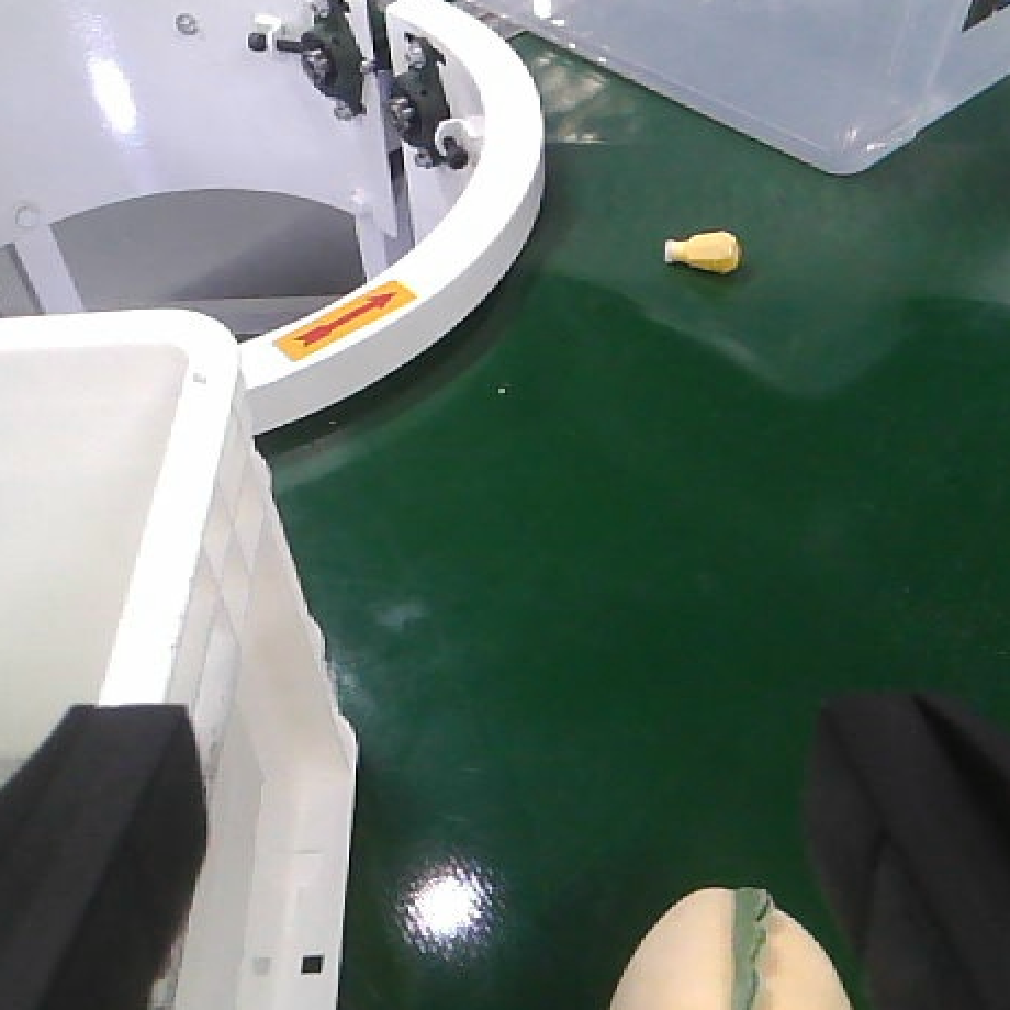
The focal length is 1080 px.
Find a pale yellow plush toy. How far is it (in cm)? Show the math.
Position in the image: (727, 973)
Endpoints: (626, 968), (833, 968)
Size in the image = 833 − 626 = 207 px
Real size ≈ 6.5 cm
Distance from the camera = focal length × real size / size in the image = 1080 × 6.5 / 207 = 33.9 cm
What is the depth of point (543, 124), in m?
0.80
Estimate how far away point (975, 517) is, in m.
0.53
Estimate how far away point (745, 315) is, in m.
0.65
